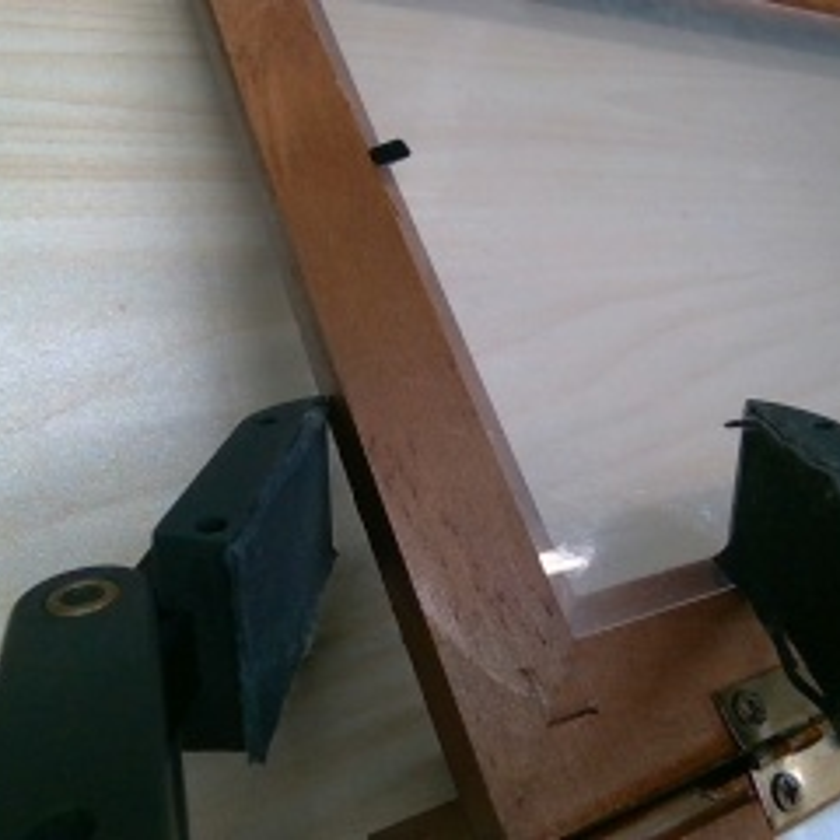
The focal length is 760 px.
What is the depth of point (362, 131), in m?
0.119
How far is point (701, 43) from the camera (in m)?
0.234
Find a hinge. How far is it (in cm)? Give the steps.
Pixel: (810, 768)
Edge pixels: (774, 670), (837, 796)
Size in the image = √((837 - 774)² + (796 - 670)²) = 141 px
Actual size ≈ 1.7 cm
Distance from the camera = focal length · actual size / size in the image = 760 · 1.7 / 141 = 9.2 cm
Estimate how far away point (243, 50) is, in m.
0.123
